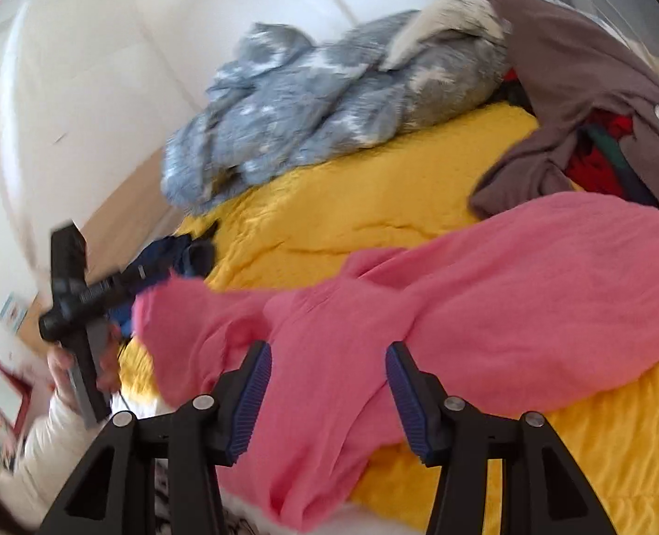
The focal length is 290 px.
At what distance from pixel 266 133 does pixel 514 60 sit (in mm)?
527

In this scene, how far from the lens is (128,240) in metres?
1.108

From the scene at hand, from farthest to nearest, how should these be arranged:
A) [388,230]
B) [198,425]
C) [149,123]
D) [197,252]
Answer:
[149,123]
[197,252]
[388,230]
[198,425]

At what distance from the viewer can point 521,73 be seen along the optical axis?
0.992 feet

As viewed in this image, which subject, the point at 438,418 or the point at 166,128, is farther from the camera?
the point at 166,128

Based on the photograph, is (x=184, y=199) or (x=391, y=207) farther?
(x=184, y=199)

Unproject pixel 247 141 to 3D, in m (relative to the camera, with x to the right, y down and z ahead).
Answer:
(-0.188, -0.287, 0.590)

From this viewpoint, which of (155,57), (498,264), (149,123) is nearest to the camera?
(498,264)

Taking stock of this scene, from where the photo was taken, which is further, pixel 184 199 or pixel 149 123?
pixel 149 123

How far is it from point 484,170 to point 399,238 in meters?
0.156

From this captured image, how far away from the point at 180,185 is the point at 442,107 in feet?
2.108

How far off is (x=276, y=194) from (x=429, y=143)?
0.396 m

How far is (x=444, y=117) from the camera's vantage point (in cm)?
45.6

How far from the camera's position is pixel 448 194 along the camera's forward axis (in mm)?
338

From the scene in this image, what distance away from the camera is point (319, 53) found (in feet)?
1.609

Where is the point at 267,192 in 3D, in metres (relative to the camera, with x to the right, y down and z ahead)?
(-0.164, -0.200, 0.732)

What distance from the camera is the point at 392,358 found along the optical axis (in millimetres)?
101

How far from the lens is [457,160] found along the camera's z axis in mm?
374

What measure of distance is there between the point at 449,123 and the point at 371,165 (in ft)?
0.584

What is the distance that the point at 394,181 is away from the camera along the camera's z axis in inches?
16.76

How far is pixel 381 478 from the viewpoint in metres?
0.155

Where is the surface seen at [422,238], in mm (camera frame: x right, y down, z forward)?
(107, -34, 316)

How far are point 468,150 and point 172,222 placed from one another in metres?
1.415
